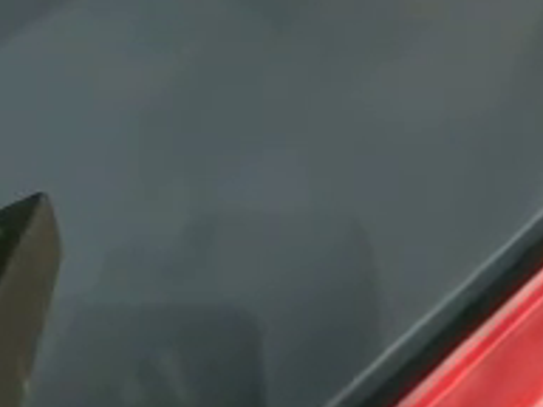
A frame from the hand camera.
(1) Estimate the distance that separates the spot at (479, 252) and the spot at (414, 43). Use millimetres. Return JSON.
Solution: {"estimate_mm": 67}
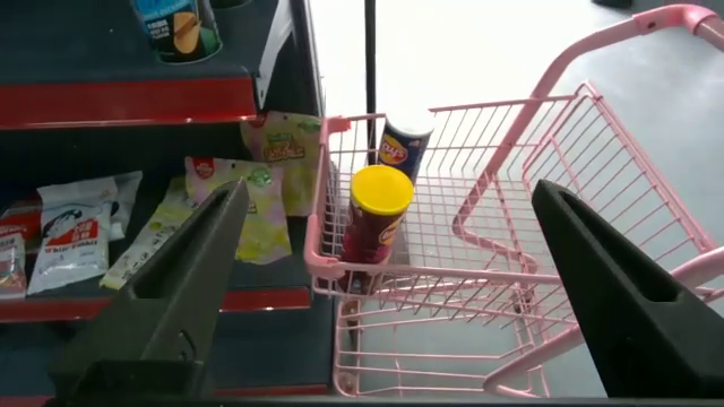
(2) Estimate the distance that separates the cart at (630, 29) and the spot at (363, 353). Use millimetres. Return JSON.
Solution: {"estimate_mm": 901}
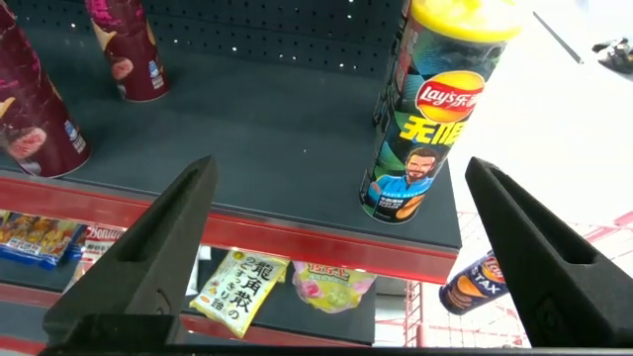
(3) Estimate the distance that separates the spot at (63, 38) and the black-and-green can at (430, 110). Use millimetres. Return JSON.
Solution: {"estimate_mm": 612}
